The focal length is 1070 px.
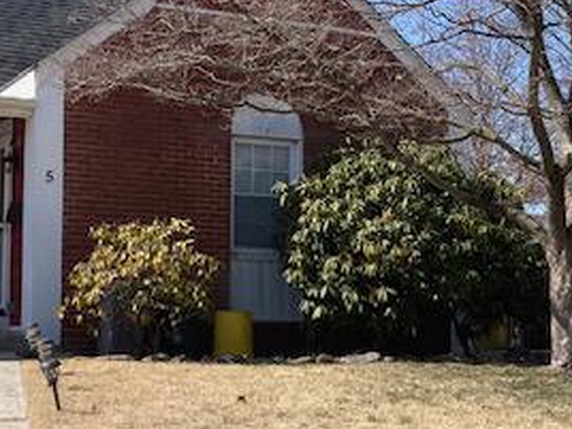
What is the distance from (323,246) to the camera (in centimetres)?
1163

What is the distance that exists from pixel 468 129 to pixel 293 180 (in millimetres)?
3480

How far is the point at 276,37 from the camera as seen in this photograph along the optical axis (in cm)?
1023

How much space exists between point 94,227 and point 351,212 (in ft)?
9.32

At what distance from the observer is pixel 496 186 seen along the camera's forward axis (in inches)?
467

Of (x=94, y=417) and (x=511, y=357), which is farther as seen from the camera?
(x=511, y=357)

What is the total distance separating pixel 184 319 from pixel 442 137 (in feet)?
10.8

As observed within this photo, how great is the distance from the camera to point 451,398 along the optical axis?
838 cm

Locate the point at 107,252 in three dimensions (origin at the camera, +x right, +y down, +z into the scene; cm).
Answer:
(-182, 39, 1080)

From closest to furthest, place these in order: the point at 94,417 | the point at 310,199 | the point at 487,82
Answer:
the point at 94,417 → the point at 487,82 → the point at 310,199

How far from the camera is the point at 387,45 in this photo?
11644 millimetres

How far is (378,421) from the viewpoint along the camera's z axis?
7.30 meters

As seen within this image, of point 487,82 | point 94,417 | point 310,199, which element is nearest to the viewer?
point 94,417

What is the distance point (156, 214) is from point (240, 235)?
118cm

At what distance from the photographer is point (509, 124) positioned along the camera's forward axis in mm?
10930

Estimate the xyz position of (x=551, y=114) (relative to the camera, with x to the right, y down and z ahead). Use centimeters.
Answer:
(237, -90, 1005)

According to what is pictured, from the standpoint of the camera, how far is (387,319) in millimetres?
11523

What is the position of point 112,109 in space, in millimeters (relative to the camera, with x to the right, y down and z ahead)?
(-2002, -1209, 12232)

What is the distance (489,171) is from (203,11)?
3.55 m

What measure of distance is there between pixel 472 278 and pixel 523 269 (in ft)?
3.13

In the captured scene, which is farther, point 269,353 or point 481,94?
point 269,353

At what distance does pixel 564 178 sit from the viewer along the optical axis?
1009cm

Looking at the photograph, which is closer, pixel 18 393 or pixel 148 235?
pixel 18 393
